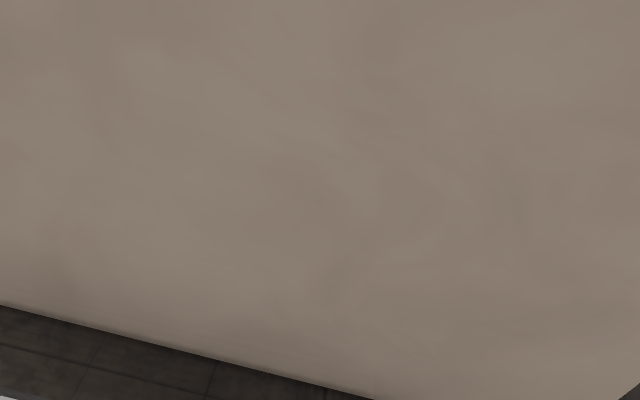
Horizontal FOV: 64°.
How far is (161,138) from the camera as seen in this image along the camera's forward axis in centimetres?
91.0

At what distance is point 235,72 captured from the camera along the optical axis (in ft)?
2.630

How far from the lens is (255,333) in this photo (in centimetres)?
126.6

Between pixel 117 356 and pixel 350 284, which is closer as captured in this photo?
pixel 350 284

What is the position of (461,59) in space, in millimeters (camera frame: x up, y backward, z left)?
(199, -734, -201)

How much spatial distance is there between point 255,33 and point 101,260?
0.687m

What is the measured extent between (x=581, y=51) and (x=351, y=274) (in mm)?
588

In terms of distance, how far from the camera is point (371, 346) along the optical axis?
122.8 centimetres

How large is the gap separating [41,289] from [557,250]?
1.179 metres

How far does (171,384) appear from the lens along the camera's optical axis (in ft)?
4.273

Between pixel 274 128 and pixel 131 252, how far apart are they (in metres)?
0.492

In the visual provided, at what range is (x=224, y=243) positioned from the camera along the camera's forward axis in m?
1.066

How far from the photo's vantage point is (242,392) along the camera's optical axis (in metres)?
1.326

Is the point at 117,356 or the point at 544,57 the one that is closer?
the point at 544,57

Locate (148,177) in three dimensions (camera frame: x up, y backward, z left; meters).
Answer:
(0.042, -0.976, 0.324)

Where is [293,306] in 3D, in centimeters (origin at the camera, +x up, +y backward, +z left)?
(-24.1, -117.1, 6.0)

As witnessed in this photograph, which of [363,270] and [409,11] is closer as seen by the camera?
[409,11]

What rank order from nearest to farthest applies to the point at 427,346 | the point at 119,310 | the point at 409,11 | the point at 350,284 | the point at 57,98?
1. the point at 409,11
2. the point at 57,98
3. the point at 350,284
4. the point at 427,346
5. the point at 119,310

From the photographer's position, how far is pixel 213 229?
41.08 inches

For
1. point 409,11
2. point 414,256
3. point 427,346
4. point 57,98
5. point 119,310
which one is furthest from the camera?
point 119,310

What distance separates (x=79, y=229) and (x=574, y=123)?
971 millimetres

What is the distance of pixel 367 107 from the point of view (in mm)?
807

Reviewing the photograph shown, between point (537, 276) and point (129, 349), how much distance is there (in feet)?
3.308
